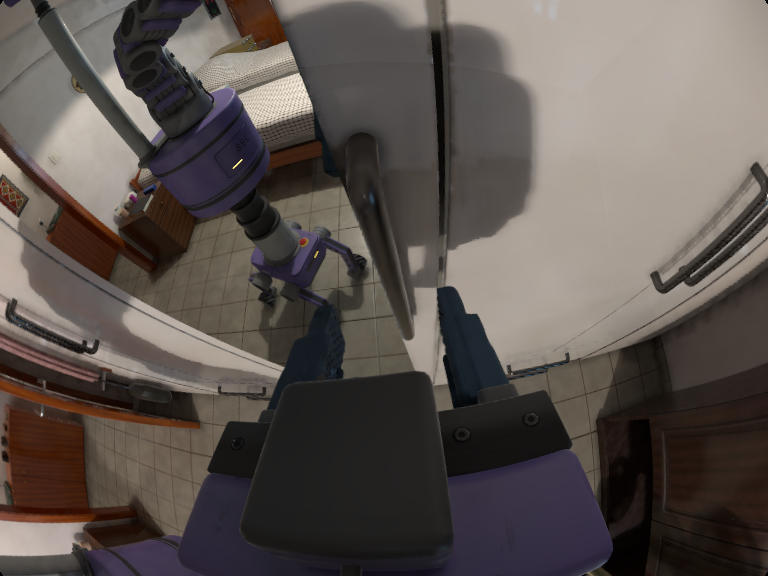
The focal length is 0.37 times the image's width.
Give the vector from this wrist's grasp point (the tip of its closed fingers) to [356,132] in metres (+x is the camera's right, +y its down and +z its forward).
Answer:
(-0.015, -0.088, -0.039)

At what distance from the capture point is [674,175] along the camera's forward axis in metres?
0.127

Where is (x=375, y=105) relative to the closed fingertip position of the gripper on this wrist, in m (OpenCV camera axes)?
(-0.006, -0.094, -0.051)

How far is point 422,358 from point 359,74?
566 millimetres

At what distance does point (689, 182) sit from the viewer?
0.129 meters

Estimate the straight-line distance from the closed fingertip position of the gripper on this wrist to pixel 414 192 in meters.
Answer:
0.073

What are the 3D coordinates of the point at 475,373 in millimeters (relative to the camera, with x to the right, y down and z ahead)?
(30, 28, 89)

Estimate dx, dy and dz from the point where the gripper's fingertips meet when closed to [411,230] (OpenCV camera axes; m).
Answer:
(0.016, -0.055, 0.035)

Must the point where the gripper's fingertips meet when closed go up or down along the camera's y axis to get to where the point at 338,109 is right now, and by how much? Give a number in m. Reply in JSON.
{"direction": "up", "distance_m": 0.093}

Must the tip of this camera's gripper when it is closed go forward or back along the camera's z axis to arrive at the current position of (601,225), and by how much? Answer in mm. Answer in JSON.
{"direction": "forward", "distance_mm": 33}

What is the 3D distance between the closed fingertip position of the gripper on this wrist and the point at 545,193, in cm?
12.8

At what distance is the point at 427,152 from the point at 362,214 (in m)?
0.050

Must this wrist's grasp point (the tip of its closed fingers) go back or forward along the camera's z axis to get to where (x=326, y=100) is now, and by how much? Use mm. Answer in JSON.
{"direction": "back", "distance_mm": 56}

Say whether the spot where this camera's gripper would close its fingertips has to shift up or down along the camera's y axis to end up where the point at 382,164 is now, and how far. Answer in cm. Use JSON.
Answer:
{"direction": "up", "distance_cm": 7.9}

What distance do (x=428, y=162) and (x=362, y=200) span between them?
50 millimetres

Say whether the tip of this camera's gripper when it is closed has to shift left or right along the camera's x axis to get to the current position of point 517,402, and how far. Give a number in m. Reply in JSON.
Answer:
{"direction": "right", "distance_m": 0.032}

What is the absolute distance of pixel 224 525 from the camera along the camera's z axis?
0.043 m

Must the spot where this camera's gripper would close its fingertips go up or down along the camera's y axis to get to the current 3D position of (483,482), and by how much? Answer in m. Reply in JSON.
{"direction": "down", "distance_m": 0.024}

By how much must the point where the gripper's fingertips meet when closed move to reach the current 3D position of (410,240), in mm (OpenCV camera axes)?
(16, -50, 45)

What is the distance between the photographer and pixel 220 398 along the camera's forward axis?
4.547 ft
